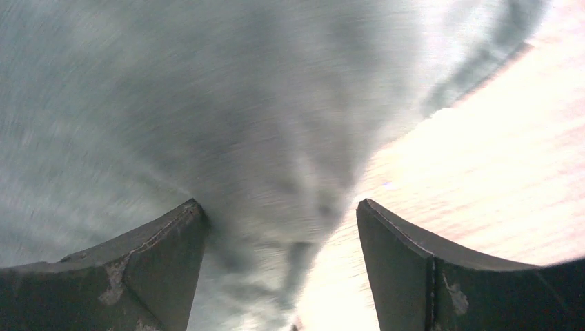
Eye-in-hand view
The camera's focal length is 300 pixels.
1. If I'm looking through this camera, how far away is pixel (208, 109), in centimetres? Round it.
~13 cm.
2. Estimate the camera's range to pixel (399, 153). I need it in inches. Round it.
~9 in.
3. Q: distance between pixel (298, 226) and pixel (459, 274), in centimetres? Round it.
~9 cm.
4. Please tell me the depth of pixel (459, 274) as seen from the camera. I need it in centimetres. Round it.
~6 cm.
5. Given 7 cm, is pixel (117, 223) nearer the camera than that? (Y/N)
N.
